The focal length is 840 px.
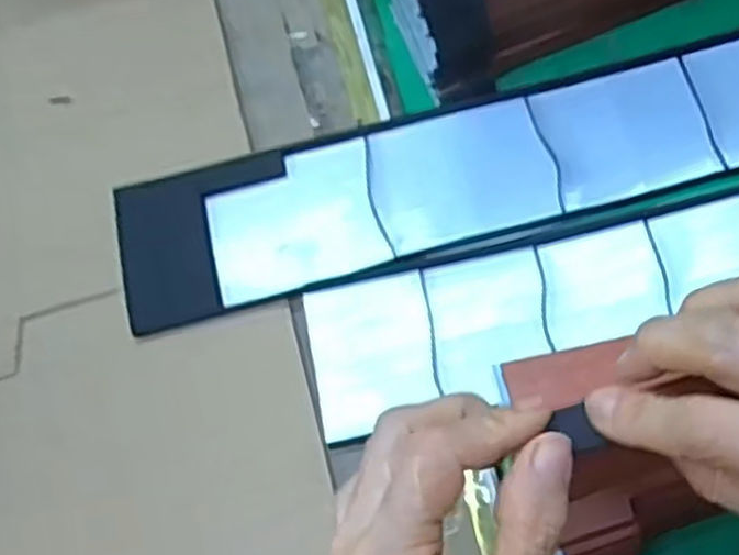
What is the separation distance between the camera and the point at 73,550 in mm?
454

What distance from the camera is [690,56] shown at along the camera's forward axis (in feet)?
1.650

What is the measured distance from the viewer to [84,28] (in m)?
0.628

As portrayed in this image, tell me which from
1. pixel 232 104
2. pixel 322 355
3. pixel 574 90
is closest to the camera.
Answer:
pixel 322 355

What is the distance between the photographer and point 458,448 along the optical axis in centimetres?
22.8

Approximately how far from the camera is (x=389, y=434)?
0.255 metres

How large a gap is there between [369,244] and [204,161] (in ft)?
0.404

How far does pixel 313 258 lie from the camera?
495mm

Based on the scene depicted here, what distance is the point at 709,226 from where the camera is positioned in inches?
17.47

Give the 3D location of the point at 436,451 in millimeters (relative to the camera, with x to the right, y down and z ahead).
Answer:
(19, 47, 227)

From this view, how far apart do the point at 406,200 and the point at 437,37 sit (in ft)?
0.298

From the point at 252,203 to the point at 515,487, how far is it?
331mm

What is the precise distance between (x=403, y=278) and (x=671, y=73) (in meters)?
0.208

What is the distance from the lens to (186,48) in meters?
0.603

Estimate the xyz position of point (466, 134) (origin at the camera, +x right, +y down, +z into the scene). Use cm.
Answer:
(6.1, -8.5, 51.5)

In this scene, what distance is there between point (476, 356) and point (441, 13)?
0.609ft

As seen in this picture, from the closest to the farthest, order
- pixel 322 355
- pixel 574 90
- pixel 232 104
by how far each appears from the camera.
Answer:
1. pixel 322 355
2. pixel 574 90
3. pixel 232 104

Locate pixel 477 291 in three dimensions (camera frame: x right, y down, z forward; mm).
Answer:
(60, 8, 458)

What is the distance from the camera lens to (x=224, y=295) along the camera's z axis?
498mm

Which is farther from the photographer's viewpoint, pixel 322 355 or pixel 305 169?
pixel 305 169

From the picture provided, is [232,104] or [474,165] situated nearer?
[474,165]

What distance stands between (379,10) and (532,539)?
17.35 inches

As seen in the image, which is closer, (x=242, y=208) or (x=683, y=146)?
(x=683, y=146)
